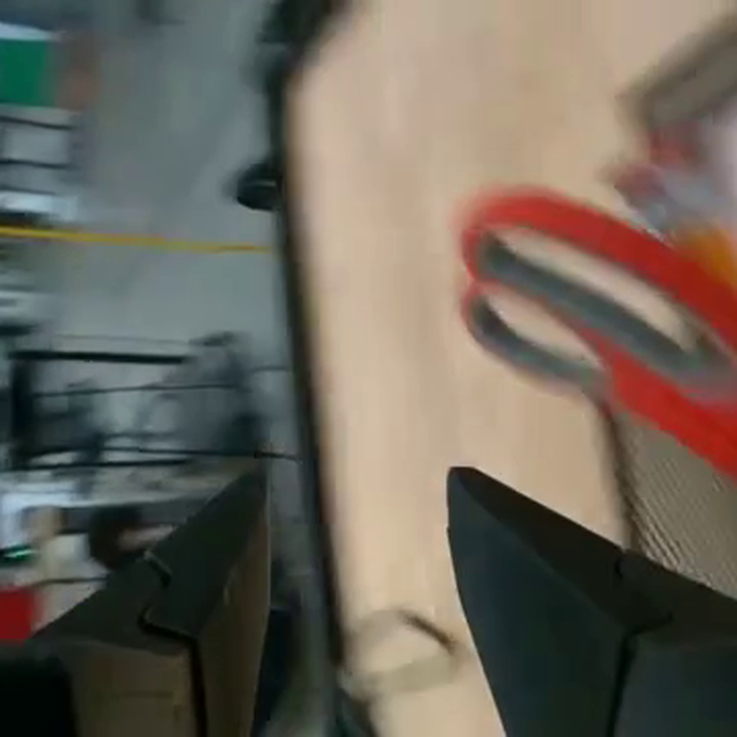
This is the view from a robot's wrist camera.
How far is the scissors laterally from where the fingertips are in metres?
right by 0.102

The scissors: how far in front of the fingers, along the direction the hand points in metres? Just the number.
0.072

